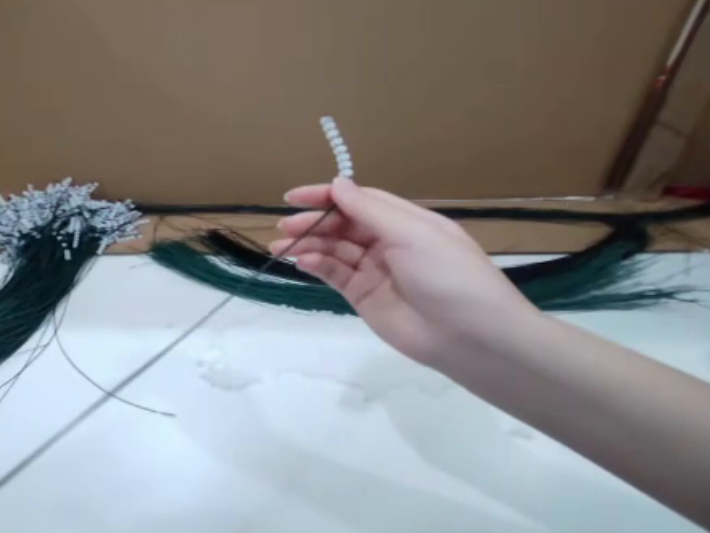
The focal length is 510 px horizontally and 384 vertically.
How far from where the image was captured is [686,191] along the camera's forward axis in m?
0.78

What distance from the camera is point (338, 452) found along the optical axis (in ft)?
1.12

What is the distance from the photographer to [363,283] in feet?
0.89

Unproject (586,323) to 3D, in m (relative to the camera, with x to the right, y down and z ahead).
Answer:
(0.179, 0.063, 0.529)

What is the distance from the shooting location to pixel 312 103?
0.74 metres

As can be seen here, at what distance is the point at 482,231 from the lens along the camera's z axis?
661 millimetres

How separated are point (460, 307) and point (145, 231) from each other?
49.5 centimetres

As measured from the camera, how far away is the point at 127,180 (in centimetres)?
65.9

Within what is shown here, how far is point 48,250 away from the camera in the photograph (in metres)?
0.50

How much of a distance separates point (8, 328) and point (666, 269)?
23.67 inches

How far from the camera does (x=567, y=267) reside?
573mm

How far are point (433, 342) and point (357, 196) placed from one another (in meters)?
0.09

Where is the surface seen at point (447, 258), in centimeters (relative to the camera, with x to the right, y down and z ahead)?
(3.3, -0.5, 22.9)

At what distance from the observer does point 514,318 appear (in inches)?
8.66

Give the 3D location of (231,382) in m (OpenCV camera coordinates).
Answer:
(-0.091, 0.118, 0.383)
